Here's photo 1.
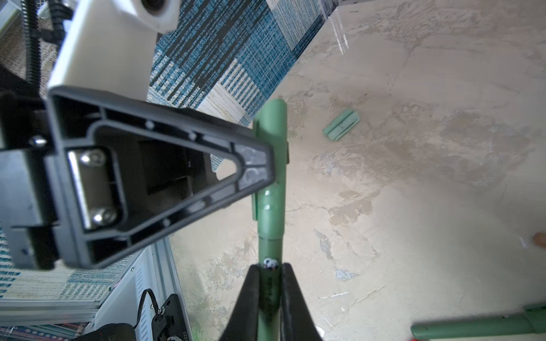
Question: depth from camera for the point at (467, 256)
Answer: roughly 18.3 centimetres

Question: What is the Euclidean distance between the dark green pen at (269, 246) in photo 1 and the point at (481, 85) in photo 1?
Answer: roughly 32.9 centimetres

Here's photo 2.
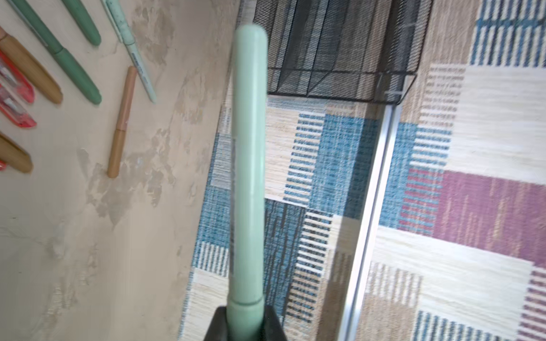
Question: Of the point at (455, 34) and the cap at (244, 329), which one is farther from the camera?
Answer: the point at (455, 34)

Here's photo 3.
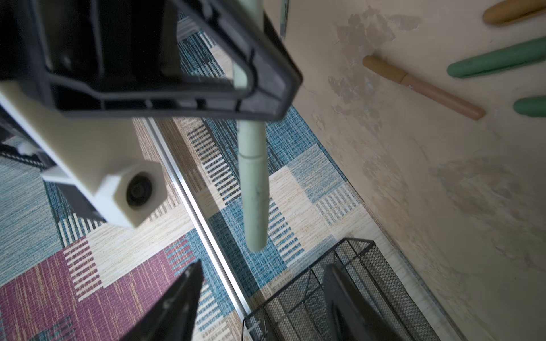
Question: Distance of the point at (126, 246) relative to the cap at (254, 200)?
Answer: roughly 57.9 centimetres

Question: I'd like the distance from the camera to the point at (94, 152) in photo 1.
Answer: roughly 7.2 centimetres

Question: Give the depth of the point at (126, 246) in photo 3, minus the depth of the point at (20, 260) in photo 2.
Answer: 30.0 centimetres

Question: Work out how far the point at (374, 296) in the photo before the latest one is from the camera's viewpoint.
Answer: roughly 53.5 centimetres

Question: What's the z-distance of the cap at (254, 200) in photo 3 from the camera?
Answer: roughly 8.7 centimetres

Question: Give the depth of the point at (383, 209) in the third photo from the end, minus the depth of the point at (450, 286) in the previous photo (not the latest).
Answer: -27.4 centimetres

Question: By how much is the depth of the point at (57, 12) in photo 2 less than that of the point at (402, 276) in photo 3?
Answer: 25.5 centimetres

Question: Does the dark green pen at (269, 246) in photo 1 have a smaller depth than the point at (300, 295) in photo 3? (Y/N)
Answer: Y

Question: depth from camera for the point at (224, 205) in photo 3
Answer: roughly 54.1 centimetres

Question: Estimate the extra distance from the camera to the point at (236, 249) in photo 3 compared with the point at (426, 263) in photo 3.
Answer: roughly 12.0 centimetres

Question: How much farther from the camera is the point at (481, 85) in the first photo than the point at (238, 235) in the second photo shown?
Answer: 16.3 centimetres

